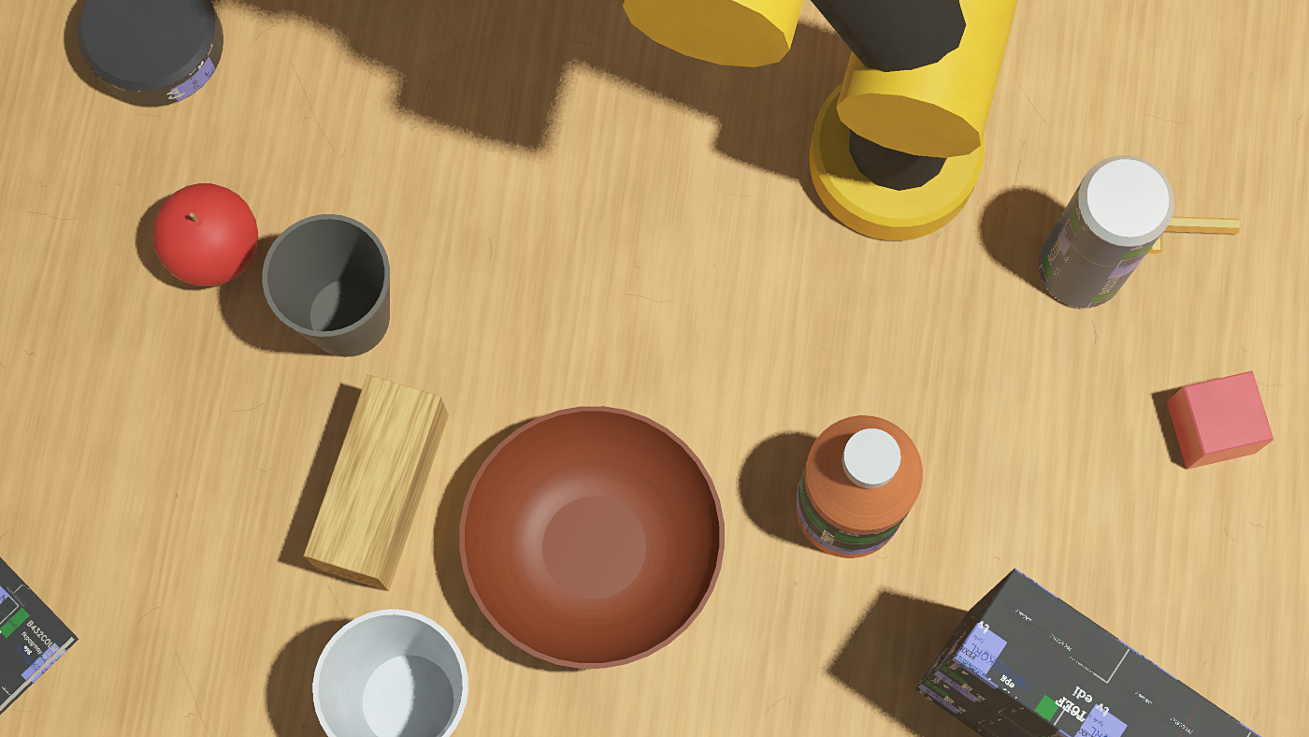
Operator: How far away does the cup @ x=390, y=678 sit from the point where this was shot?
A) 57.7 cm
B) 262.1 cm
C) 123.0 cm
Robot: C
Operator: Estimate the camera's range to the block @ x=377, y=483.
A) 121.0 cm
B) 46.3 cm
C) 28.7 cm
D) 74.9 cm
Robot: A
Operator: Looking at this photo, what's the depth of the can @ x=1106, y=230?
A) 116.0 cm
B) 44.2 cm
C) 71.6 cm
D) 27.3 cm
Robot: A
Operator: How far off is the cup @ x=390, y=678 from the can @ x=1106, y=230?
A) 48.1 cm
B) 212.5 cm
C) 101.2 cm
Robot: A
